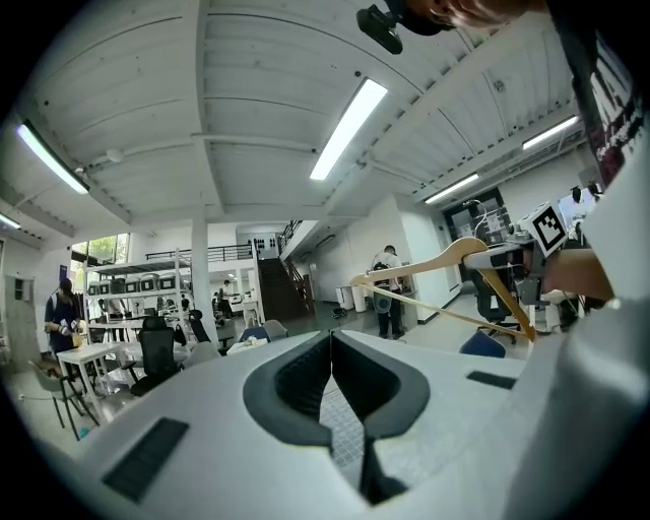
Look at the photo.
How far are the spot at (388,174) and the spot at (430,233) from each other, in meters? ~1.978 m
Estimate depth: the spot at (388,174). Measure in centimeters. ~241.2 cm
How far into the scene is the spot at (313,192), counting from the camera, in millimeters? ~2678 mm
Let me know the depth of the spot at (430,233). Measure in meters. ~3.384 m
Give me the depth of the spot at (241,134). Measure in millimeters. ~1231 mm
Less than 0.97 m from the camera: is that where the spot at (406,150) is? no
